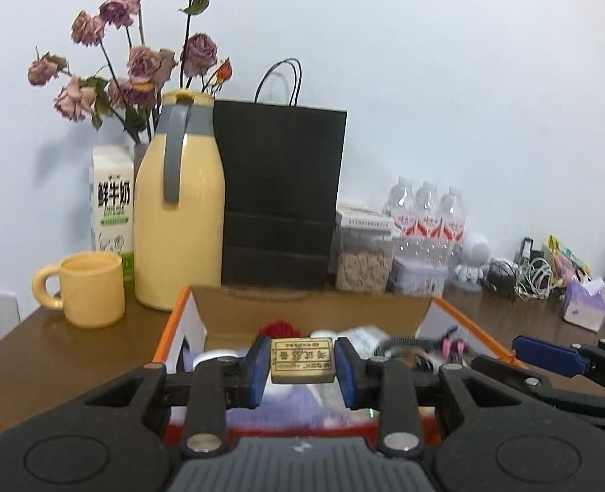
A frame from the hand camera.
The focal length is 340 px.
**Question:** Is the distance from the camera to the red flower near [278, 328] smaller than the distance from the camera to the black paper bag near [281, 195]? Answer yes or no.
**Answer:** Yes

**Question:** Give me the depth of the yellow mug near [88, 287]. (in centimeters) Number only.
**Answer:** 36.1

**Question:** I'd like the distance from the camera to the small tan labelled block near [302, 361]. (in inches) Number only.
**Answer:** 5.2

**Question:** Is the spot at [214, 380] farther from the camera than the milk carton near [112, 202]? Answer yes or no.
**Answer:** No

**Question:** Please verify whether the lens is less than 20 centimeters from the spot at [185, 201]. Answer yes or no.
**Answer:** No

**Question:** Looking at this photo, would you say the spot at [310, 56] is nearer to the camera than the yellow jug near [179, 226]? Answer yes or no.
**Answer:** No

